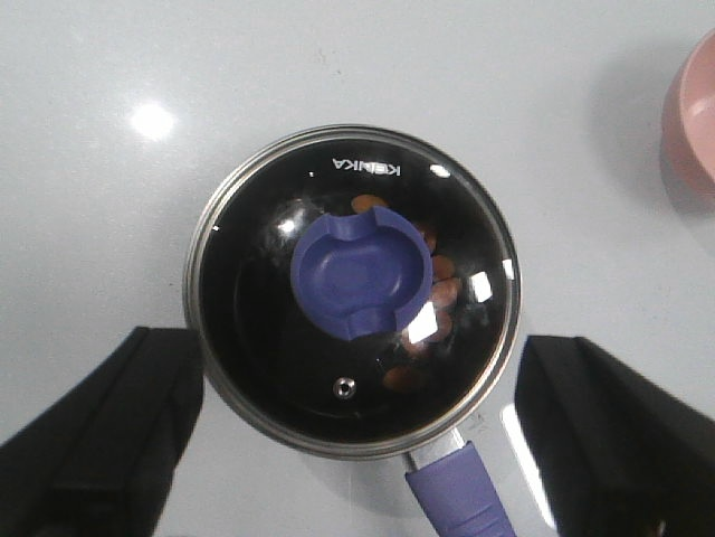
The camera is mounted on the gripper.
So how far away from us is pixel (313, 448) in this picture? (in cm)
26.5 cm, roughly.

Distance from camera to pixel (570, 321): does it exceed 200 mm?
Yes.

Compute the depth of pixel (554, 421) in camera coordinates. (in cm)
9.1 cm, roughly.

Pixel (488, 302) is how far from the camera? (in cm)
Around 27.8 cm.

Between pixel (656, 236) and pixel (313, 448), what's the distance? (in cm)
27.3 cm or so.

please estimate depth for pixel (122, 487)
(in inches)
That's 2.7 in.

